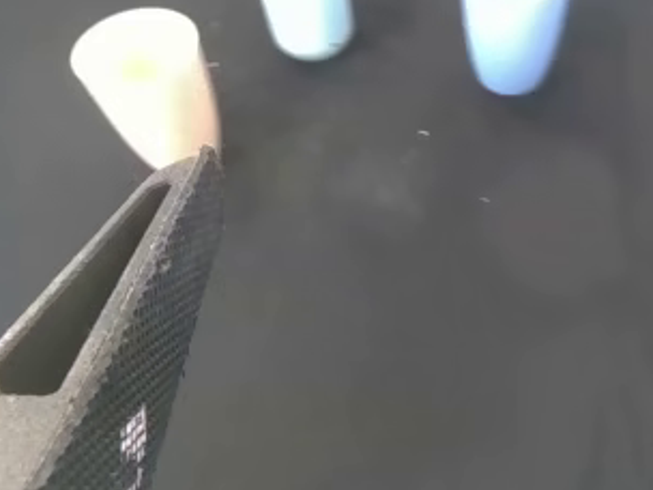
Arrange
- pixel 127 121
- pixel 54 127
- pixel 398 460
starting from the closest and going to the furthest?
pixel 398 460 → pixel 127 121 → pixel 54 127

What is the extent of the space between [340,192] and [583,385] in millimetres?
216

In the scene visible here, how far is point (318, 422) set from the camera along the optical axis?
41.3 centimetres

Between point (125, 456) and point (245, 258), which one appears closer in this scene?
point (125, 456)

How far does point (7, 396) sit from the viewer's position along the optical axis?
0.282 feet

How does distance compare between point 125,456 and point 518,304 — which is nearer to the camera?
point 125,456

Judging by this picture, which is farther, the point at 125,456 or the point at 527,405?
the point at 527,405

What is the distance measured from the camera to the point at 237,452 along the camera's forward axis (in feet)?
1.352

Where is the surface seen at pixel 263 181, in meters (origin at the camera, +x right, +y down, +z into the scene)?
(-0.045, -0.047, 0.527)

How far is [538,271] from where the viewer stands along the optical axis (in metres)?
0.444

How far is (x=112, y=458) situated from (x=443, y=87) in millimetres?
504

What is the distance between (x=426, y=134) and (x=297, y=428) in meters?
0.241

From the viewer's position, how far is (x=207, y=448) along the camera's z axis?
417mm

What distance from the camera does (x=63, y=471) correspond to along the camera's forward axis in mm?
79

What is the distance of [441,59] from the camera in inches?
22.65

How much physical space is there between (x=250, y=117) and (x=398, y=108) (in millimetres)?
118

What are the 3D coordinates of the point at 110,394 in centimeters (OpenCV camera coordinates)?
(-2.5, 1.8, 8.9)

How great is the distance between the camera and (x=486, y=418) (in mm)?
396

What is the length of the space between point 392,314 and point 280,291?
77 millimetres

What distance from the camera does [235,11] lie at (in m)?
0.647

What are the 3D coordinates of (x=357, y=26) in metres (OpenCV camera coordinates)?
(0.029, -0.194, 0.614)

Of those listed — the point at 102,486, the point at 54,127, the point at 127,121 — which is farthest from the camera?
the point at 54,127

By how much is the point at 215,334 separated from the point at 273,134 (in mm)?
171
